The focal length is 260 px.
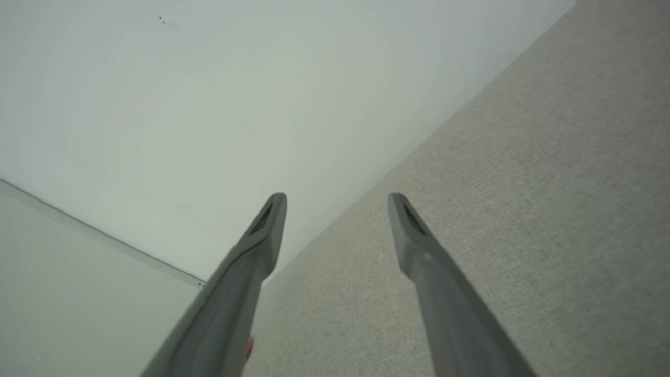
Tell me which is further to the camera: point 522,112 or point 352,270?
point 352,270

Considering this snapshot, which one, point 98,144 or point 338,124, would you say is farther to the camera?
point 98,144

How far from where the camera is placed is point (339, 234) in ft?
1.480

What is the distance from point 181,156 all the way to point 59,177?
467 mm

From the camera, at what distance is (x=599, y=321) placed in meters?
0.128

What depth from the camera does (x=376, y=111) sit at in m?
0.558

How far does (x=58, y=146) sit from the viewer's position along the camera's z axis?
2.312 feet

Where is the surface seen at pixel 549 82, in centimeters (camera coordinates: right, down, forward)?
(22.2, -10.5, 25.3)

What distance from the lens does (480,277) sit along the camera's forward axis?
0.194 metres

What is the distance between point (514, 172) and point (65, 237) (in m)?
1.176

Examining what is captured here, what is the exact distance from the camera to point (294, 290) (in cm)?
45.8

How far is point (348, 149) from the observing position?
24.10 inches

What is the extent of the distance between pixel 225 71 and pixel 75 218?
794 mm

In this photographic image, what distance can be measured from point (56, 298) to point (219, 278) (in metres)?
1.015

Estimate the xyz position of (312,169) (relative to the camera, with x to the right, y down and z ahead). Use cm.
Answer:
(-5.4, -4.2, 65.4)

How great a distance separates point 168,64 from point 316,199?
466mm

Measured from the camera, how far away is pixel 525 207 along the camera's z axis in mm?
197

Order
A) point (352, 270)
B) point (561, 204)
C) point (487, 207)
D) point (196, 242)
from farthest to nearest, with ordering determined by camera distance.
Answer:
point (196, 242) → point (352, 270) → point (487, 207) → point (561, 204)

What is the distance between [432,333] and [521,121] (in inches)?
10.64

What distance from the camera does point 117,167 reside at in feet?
2.364

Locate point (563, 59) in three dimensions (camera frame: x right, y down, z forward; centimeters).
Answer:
(24.1, -13.1, 25.6)

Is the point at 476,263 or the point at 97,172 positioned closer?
the point at 476,263

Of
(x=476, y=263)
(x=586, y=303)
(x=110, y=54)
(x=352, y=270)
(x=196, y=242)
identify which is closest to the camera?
(x=586, y=303)
